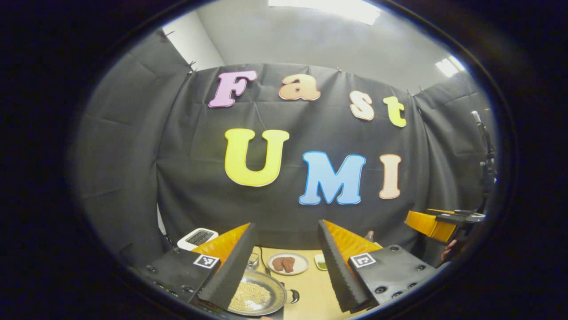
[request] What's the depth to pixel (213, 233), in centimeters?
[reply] 56.8 centimeters
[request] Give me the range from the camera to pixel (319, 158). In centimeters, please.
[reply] 73.7 centimeters
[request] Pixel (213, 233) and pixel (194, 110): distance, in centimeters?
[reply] 85.9 centimeters
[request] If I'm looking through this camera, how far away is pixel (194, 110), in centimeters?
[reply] 74.3 centimeters
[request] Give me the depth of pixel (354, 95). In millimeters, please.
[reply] 752 millimeters
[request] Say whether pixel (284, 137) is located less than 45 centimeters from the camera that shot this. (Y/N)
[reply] N
